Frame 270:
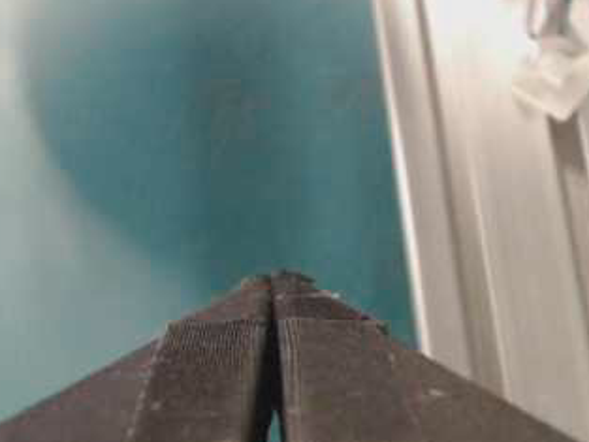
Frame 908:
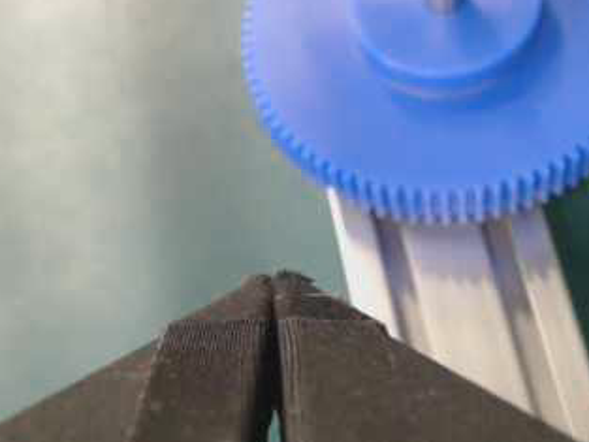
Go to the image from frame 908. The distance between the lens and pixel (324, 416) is 10.6 centimeters.
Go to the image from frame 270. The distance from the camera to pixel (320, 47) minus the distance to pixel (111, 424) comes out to 25.6 centimeters.
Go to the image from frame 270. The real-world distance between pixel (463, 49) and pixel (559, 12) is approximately 3.5 centimeters.
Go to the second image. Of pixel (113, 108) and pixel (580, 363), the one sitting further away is pixel (113, 108).
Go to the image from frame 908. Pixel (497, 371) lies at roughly 33.3 centimeters from the camera.
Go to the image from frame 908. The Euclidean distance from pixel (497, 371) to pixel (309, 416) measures 23.4 centimeters.
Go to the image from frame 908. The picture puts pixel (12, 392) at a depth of 36.9 centimeters.
